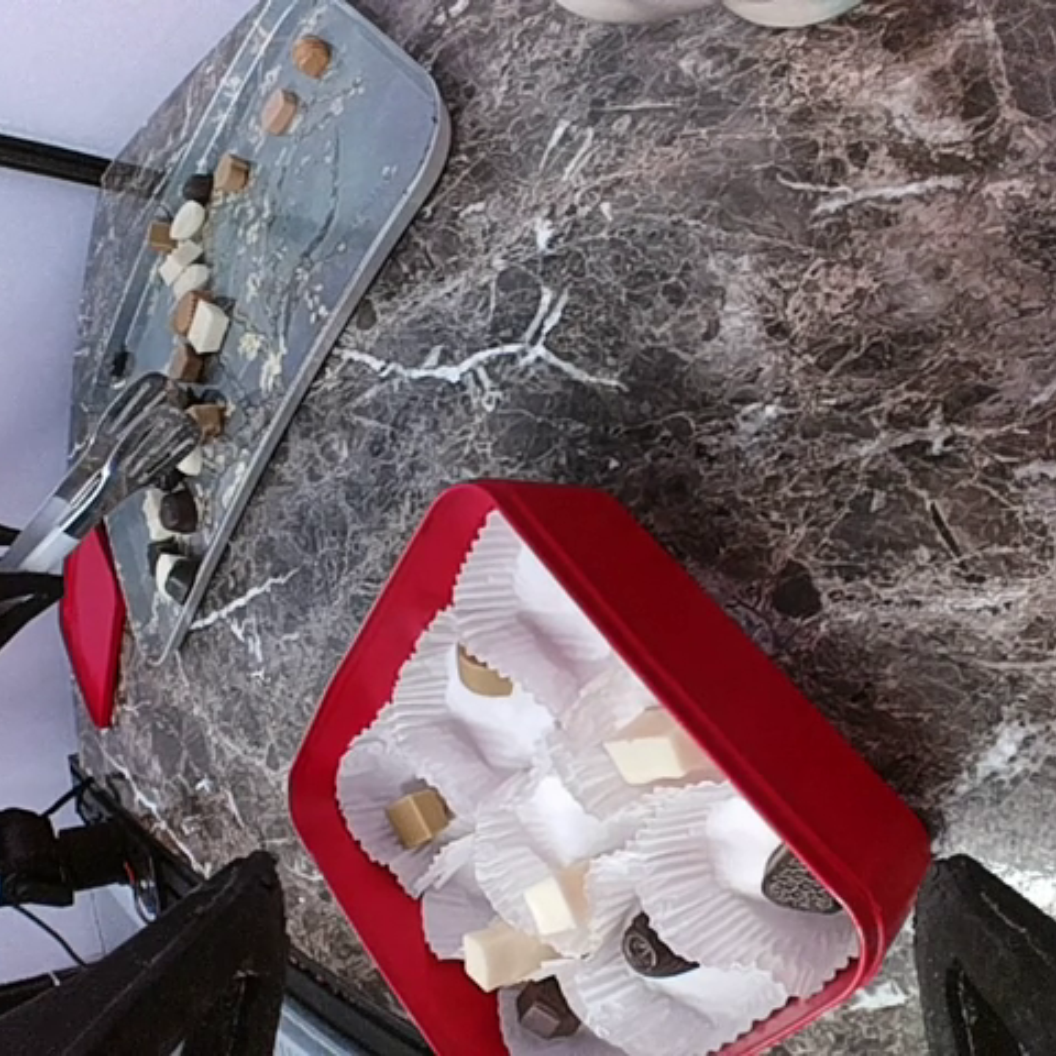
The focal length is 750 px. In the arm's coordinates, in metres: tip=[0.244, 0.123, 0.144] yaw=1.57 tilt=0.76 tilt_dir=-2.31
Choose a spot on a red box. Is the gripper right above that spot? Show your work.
Red box: pixel (845, 823)
Where the gripper would land: (875, 719)
Gap right in the image ~ 0.004 m
Gap up in the image ~ -0.019 m
Image right, in the arm's axes = (cos(yaw), sin(yaw)) = (cos(1.57), sin(1.57)) = (0.001, 1.000)
Image up, in the arm's axes = (-sin(yaw), cos(yaw)) = (-1.000, 0.001)
Move = gap right * image right + gap up * image up = 0.004 * (0.001, 1.000) + (-0.019) * (-1.000, 0.001) = (0.019, 0.004) m
Target = tip + move = (0.244, 0.123) + (0.019, 0.004) = (0.263, 0.127) m
Distance to move = sqrt(0.019**2 + 0.004**2) = 0.019 m
Lined up (within 0.02 m)? 0.019 < 0.02, so yes
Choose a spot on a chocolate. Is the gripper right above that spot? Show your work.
Chocolate: pixel (650, 955)
Where the gripper would land: (875, 719)
Gap right in the image ~ -0.066 m
Gap up in the image ~ -0.086 m
Image right, in the arm's axes = (cos(yaw), sin(yaw)) = (cos(1.57), sin(1.57)) = (0.001, 1.000)
Image up, in the arm's axes = (-sin(yaw), cos(yaw)) = (-1.000, 0.001)
Move = gap right * image right + gap up * image up = -0.066 * (0.001, 1.000) + (-0.086) * (-1.000, 0.001) = (0.086, -0.066) m
Target = tip + move = (0.244, 0.123) + (0.086, -0.066) = (0.330, 0.057) m
Distance to move = sqrt(0.086**2 + (-0.066)**2) = 0.108 m
Lined up (within 0.02 m)? 0.108 >= 0.02, so no
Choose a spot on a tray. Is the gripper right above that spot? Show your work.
Tray: pixel (298, 243)
Where the gripper would land: (875, 719)
Gap right in the image ~ -0.299 m
Gap up in the image ~ 0.226 m
Image right, in the arm's axes = (cos(yaw), sin(yaw)) = (cos(1.57), sin(1.57)) = (0.001, 1.000)
Image up, in the arm's axes = (-sin(yaw), cos(yaw)) = (-1.000, 0.001)
Move = gap right * image right + gap up * image up = -0.299 * (0.001, 1.000) + 0.226 * (-1.000, 0.001) = (-0.226, -0.299) m
Target = tip + move = (0.244, 0.123) + (-0.226, -0.299) = (0.018, -0.176) m
Distance to move = sqrt((-0.226)**2 + (-0.299)**2) = 0.375 m
Lined up (within 0.02 m)? 0.375 >= 0.02, so no
